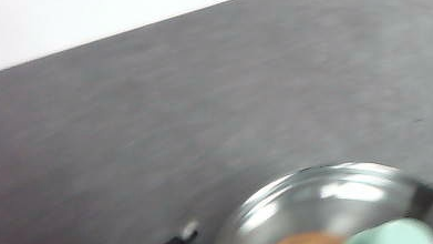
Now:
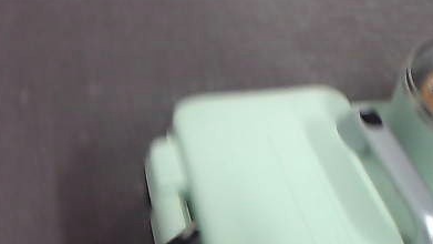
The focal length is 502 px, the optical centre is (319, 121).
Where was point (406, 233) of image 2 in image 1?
out of view
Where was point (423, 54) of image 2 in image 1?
out of view
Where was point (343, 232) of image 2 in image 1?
out of view
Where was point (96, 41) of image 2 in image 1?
out of view
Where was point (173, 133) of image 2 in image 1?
out of view
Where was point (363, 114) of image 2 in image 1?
out of view
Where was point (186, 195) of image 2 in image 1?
out of view
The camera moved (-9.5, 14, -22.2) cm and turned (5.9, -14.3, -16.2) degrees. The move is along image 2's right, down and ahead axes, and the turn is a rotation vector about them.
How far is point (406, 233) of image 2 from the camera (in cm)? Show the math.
Same point in image 1: out of view, so can't triangulate
Estimated depth ≈ 36.8 cm
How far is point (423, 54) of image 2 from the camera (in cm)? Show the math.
Same point in image 1: out of view, so can't triangulate
Estimated depth ≈ 46.1 cm
